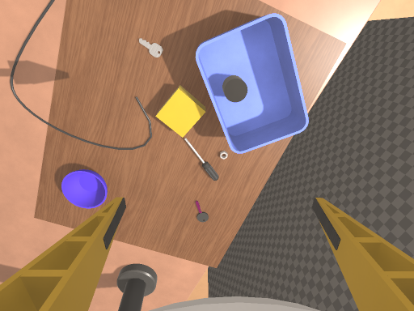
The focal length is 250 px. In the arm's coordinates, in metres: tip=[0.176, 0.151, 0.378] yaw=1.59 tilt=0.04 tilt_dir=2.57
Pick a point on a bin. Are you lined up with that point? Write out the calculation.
Bin: pixel (264, 78)
Going straight down, the gripper lands at: (207, 91)
Gap right in the image ≈ 0.090 m
Gap up in the image ≈ 0.021 m
Image right, in the arm's axes = (cos(yaw), sin(yaw)) = (cos(1.59), sin(1.59)) = (-0.019, 1.000)
Image up, in the arm's axes = (-sin(yaw), cos(yaw)) = (-1.000, -0.019)
Move = gap right × image right + gap up × image up = 0.090 × (-0.019, 1.000) + 0.021 × (-1.000, -0.019) = (-0.023, 0.090) m
Target = tip + move = (0.176, 0.151) + (-0.023, 0.090) = (0.153, 0.241) m
Distance to move = √((-0.023)² + 0.090²) = 0.093 m
Lined up (within 0.02 m)? 0.093 ≥ 0.02, so no
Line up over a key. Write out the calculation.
Key: pixel (152, 48)
Going straight down, the gripper lands at: (207, 91)
Gap right in the image ≈ -0.085 m
Gap up in the image ≈ 0.066 m
Image right, in the arm's axes = (cos(yaw), sin(yaw)) = (cos(1.59), sin(1.59)) = (-0.019, 1.000)
Image up, in the arm's axes = (-sin(yaw), cos(yaw)) = (-1.000, -0.019)
Move = gap right × image right + gap up × image up = -0.085 × (-0.019, 1.000) + 0.066 × (-1.000, -0.019) = (-0.064, -0.086) m
Target = tip + move = (0.176, 0.151) + (-0.064, -0.086) = (0.112, 0.065) m
Distance to move = √((-0.064)² + (-0.086)²) = 0.107 m
Lined up already (within 0.02 m)? 0.107 ≥ 0.02, so no
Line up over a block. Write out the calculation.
Block: pixel (181, 111)
Going straight down, the gripper lands at: (207, 91)
Gap right in the image ≈ -0.041 m
Gap up in the image ≈ -0.025 m
Image right, in the arm's axes = (cos(yaw), sin(yaw)) = (cos(1.59), sin(1.59)) = (-0.019, 1.000)
Image up, in the arm's axes = (-sin(yaw), cos(yaw)) = (-1.000, -0.019)
Move = gap right × image right + gap up × image up = -0.041 × (-0.019, 1.000) + (-0.025) × (-1.000, -0.019) = (0.026, -0.041) m
Target = tip + move = (0.176, 0.151) + (0.026, -0.041) = (0.202, 0.110) m
Distance to move = √(0.026² + (-0.041)²) = 0.049 m
Lined up already (within 0.02 m)? 0.049 ≥ 0.02, so no
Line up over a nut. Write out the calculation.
Nut: pixel (225, 156)
Going straight down, the gripper lands at: (207, 91)
Gap right in the image ≈ 0.033 m
Gap up in the image ≈ -0.119 m
Image right, in the arm's axes = (cos(yaw), sin(yaw)) = (cos(1.59), sin(1.59)) = (-0.019, 1.000)
Image up, in the arm's axes = (-sin(yaw), cos(yaw)) = (-1.000, -0.019)
Move = gap right × image right + gap up × image up = 0.033 × (-0.019, 1.000) + (-0.119) × (-1.000, -0.019) = (0.118, 0.035) m
Target = tip + move = (0.176, 0.151) + (0.118, 0.035) = (0.294, 0.186) m
Distance to move = √(0.118² + 0.035²) = 0.123 m
Lined up already (within 0.02 m)? 0.123 ≥ 0.02, so no
